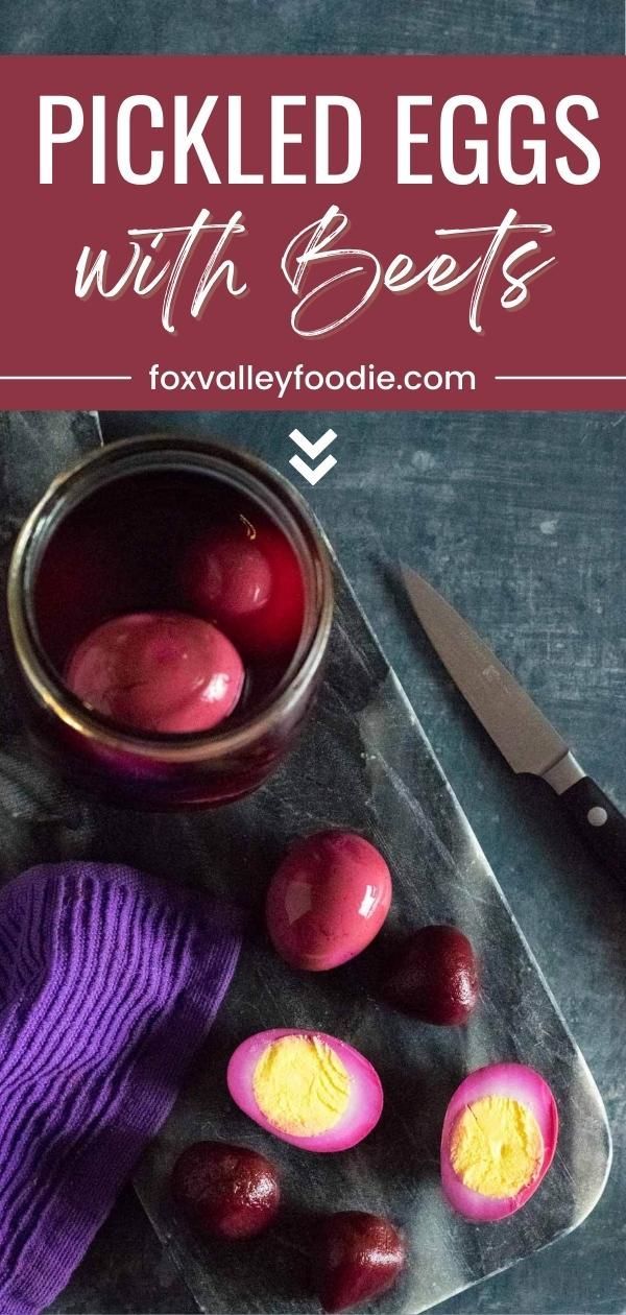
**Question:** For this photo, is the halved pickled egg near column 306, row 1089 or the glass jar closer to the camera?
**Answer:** The glass jar sits closer.

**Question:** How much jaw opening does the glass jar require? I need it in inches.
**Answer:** I'd say 3.7 inches.

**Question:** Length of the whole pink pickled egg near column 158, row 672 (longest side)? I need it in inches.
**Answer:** I'd guess 2.0 inches.

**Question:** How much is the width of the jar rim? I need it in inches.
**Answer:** 3.5 inches wide.

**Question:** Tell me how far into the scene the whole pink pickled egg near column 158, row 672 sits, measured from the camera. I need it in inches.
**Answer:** Somewhere near 25.4 inches.

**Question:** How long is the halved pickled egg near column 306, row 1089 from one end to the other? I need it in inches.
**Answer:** I'd put the halved pickled egg near column 306, row 1089 at 2.1 inches.

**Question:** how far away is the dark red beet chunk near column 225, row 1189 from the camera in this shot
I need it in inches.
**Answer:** It's roughly 30.2 inches from the lens.

